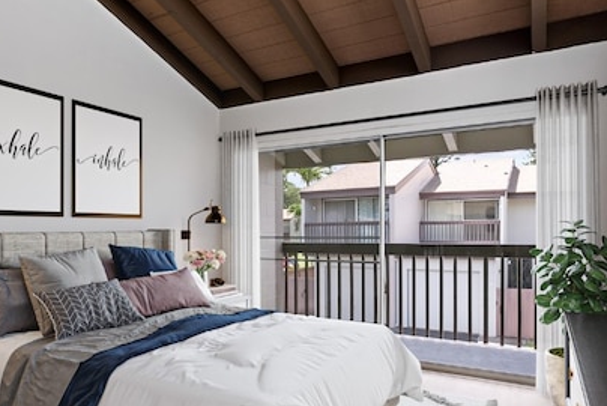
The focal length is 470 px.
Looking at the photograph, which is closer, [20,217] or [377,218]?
[20,217]

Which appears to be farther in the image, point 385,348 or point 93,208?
point 93,208

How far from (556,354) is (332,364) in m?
2.04

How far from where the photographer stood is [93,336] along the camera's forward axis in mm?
2414

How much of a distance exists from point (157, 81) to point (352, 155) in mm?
1987

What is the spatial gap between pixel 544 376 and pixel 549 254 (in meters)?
0.96

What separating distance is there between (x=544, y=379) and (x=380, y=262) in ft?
5.43

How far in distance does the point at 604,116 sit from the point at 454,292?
6.94ft

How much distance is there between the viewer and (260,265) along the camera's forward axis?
5020 mm

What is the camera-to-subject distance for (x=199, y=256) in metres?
4.19

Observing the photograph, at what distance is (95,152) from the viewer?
12.3 ft

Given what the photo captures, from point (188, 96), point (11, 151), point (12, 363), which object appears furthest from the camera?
point (188, 96)

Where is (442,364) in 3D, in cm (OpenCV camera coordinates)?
(121, 141, 405)

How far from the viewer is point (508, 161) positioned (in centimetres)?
409

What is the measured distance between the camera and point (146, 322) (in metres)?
2.73

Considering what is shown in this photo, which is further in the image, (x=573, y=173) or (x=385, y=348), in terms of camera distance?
(x=573, y=173)

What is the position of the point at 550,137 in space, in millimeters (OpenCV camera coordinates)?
(1840, -482, 3554)

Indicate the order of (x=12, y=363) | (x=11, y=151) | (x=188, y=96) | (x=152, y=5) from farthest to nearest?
1. (x=188, y=96)
2. (x=152, y=5)
3. (x=11, y=151)
4. (x=12, y=363)

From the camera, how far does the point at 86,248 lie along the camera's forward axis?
340cm

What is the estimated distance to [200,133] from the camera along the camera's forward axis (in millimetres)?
4894

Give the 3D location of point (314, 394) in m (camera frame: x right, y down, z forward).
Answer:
(0.04, 0.79, 1.89)

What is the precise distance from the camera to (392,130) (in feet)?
14.0

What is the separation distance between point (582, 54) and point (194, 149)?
345 centimetres
